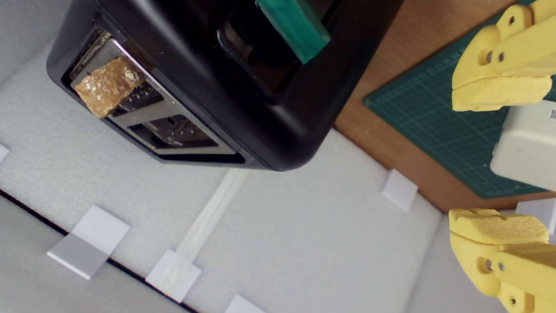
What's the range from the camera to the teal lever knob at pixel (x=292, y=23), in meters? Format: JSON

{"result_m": 0.262}

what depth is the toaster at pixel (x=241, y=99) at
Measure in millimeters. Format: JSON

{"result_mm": 278}

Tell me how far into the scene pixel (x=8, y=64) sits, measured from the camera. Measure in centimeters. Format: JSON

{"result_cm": 55.8}

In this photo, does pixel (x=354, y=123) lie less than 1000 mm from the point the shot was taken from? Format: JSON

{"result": true}

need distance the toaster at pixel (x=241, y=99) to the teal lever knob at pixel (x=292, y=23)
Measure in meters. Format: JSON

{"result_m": 0.070}

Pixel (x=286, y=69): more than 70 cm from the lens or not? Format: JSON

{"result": false}

